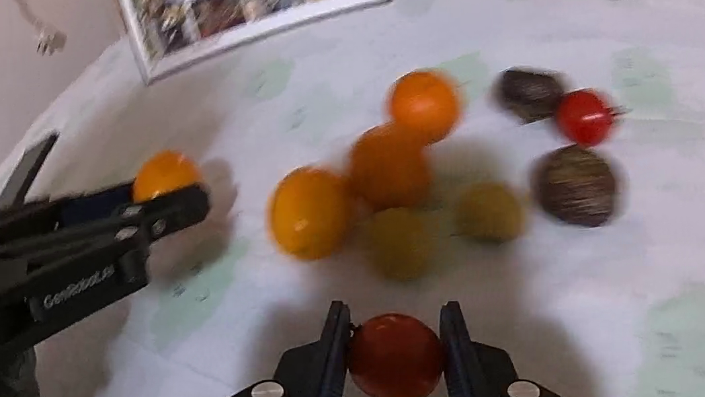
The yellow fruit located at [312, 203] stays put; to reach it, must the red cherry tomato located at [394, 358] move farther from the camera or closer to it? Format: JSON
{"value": "farther"}
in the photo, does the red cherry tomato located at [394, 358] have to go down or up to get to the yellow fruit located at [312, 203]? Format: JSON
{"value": "up"}
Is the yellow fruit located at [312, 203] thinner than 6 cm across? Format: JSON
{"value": true}
